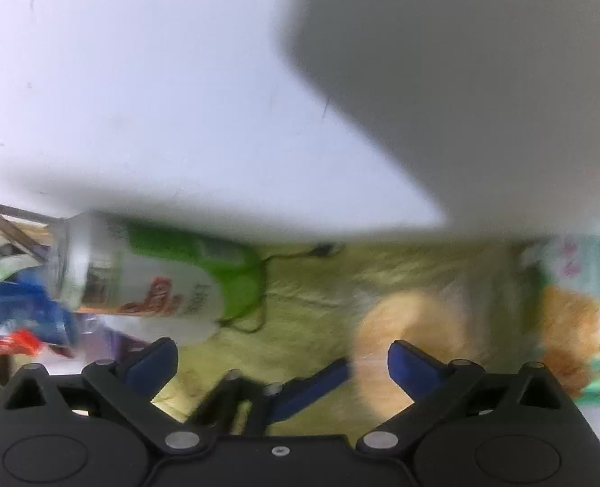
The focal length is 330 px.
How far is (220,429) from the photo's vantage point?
6.11 inches

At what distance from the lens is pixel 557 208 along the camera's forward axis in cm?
9.6

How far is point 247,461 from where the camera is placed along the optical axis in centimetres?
4.9

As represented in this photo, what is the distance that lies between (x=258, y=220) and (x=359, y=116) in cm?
12.4

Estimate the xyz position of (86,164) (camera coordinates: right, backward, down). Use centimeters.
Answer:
(-7.9, -10.5, -3.1)

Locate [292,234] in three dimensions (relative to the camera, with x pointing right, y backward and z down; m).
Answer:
(-0.005, -0.214, -0.006)

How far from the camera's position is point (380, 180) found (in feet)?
0.34

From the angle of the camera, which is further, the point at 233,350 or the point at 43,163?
the point at 233,350

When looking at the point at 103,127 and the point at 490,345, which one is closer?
the point at 103,127

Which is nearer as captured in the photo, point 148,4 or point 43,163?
point 148,4

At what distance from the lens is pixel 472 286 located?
17.8cm

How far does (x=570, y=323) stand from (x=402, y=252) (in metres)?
0.12

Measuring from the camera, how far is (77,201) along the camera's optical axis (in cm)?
16.4

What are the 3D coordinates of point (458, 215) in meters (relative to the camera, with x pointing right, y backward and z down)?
(0.065, -0.128, -0.012)

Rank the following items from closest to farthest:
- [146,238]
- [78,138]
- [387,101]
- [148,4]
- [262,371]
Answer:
[148,4] → [387,101] → [78,138] → [146,238] → [262,371]

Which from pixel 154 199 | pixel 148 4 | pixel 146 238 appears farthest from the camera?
pixel 146 238

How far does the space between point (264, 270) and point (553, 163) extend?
0.767ft

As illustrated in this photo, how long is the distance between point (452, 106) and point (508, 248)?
144mm

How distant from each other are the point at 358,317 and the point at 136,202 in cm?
15.5

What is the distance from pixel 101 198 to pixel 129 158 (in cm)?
7.4

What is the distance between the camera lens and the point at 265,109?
0.226 feet

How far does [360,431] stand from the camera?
20.0cm

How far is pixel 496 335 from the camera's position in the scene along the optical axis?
16.3 centimetres
